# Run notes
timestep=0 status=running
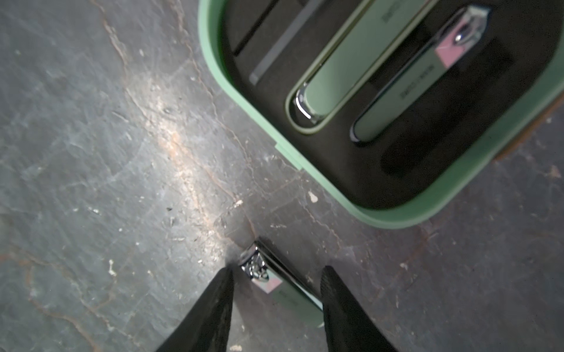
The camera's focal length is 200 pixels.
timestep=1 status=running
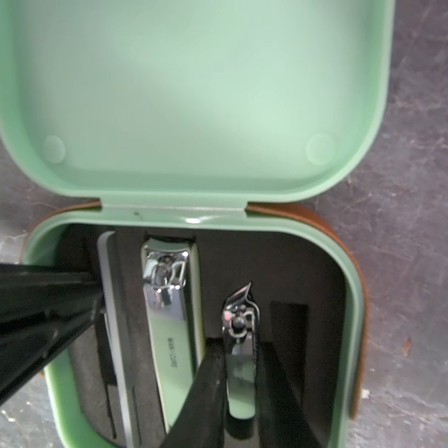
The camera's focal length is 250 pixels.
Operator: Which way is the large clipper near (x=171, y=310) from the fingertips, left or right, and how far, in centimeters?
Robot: 2.5 centimetres left
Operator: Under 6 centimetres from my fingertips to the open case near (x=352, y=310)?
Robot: yes
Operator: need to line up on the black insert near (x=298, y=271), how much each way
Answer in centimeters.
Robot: 1.8 centimetres right and 3.4 centimetres up
